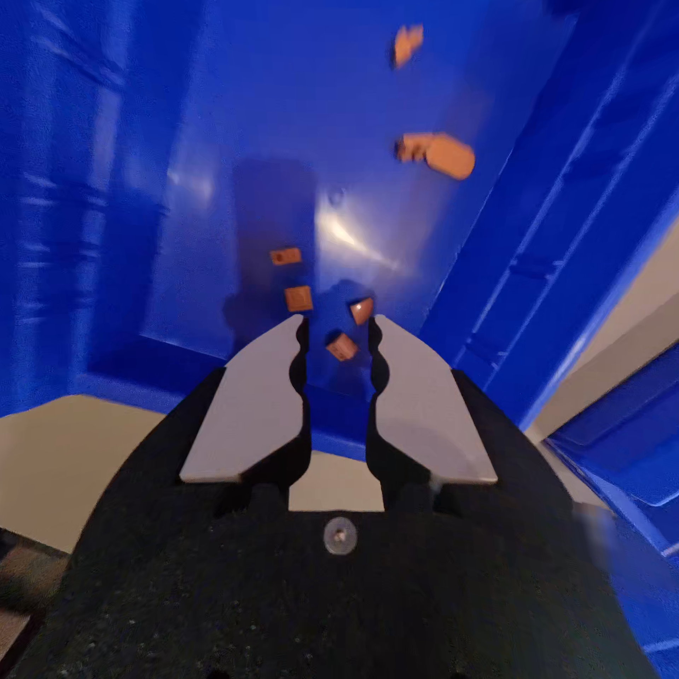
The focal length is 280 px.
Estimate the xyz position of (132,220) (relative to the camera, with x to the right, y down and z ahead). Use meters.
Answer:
(-0.107, -0.061, 0.147)

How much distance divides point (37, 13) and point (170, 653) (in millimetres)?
159

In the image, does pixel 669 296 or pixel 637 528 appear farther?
pixel 637 528

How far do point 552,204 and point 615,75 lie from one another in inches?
2.23

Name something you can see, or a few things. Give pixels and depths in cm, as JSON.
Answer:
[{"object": "blue plastic bin", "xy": [257, 147], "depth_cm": 16.4}]

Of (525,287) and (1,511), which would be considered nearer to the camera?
(525,287)

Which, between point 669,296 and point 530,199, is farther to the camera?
point 669,296

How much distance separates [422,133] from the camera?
16.8 centimetres

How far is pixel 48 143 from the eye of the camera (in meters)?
0.098

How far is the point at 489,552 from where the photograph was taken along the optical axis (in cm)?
4.8

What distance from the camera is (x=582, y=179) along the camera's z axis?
128 millimetres

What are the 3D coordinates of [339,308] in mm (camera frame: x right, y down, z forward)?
(0, -22, 202)

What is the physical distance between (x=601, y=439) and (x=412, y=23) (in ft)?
1.053

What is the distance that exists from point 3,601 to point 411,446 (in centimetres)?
197.9

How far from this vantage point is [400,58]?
0.489 ft

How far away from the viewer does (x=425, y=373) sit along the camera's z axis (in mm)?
93

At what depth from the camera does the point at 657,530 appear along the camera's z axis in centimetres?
29.9

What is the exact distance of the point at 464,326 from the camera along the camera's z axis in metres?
0.171
